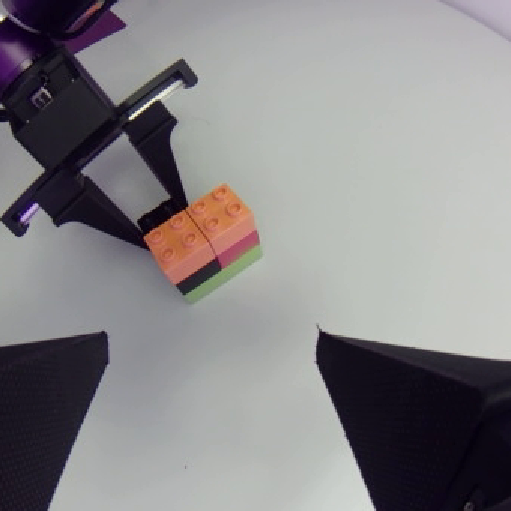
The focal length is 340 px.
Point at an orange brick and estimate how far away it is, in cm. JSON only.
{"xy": [178, 245], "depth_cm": 20.6}
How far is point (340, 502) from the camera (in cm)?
16.0
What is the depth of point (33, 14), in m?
0.138
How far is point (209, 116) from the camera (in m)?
0.339
